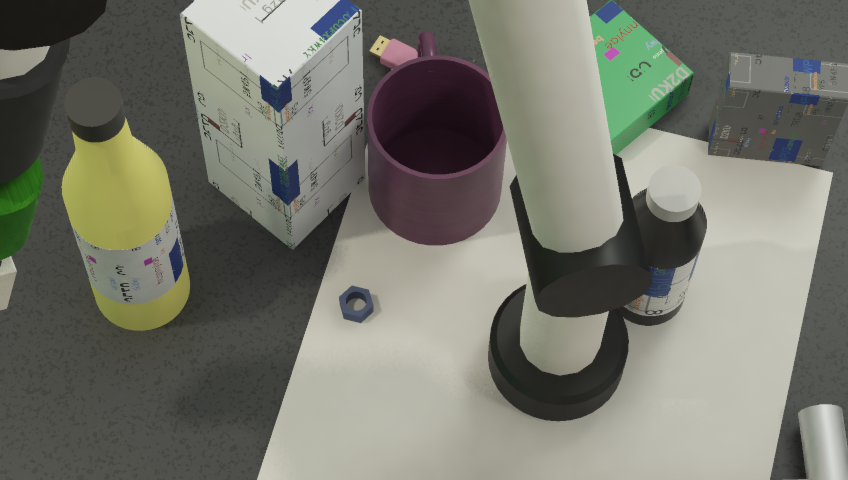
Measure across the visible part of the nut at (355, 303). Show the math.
Real span: about 2.4 cm
Edge pixels: (351, 286), (361, 322)
Span in the image = sqrt((361 - 351)^2 + (322 - 286)^2) = 37 px
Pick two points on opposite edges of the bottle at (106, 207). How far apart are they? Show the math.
Real span: about 5.8 cm
Edge pixels: (70, 218), (169, 188)
Span in the image = sqrt((169 - 70)^2 + (218 - 188)^2) = 103 px
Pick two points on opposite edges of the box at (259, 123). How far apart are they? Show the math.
Real span: about 9.9 cm
Edge pixels: (199, 125), (363, 122)
Span in the image = sqrt((363 - 199)^2 + (125 - 122)^2) = 164 px
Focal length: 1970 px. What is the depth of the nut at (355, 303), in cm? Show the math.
Depth = focal length * real span / span in the image = 1970 * 2.4 / 37 = 127.8 cm
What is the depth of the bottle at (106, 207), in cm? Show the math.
Depth = focal length * real span / span in the image = 1970 * 5.8 / 103 = 110.9 cm
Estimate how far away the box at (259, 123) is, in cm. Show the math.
Depth = focal length * real span / span in the image = 1970 * 9.9 / 164 = 118.9 cm
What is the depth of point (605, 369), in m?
1.180
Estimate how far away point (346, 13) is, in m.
1.092
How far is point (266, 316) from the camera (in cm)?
123.1
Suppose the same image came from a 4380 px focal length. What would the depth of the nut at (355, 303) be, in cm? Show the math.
Depth = focal length * real span / span in the image = 4380 * 2.4 / 37 = 284.1 cm
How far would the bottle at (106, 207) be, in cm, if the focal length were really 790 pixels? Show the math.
Depth = focal length * real span / span in the image = 790 * 5.8 / 103 = 44.5 cm
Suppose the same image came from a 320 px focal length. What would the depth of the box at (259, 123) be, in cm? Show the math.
Depth = focal length * real span / span in the image = 320 * 9.9 / 164 = 19.3 cm
